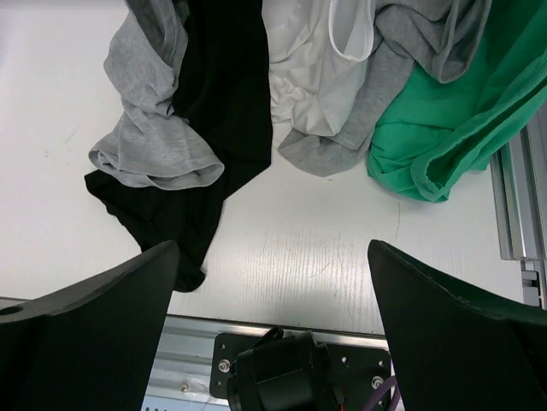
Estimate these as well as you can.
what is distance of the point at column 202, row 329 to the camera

40 cm.

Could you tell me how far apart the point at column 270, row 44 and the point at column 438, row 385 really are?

47 cm.

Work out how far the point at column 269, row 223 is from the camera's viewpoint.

43 cm.

